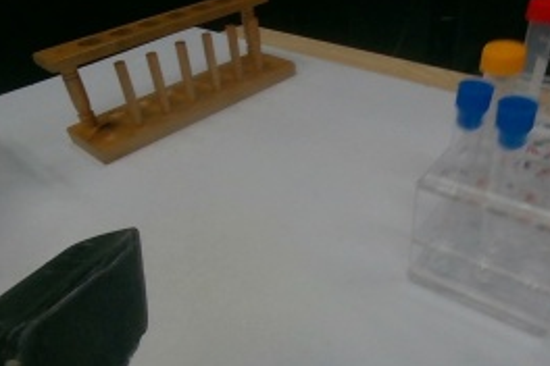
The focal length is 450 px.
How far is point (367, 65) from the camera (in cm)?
58.7
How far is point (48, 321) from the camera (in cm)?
6.0
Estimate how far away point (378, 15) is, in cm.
157.9
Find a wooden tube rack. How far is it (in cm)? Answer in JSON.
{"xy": [111, 132], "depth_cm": 40.9}
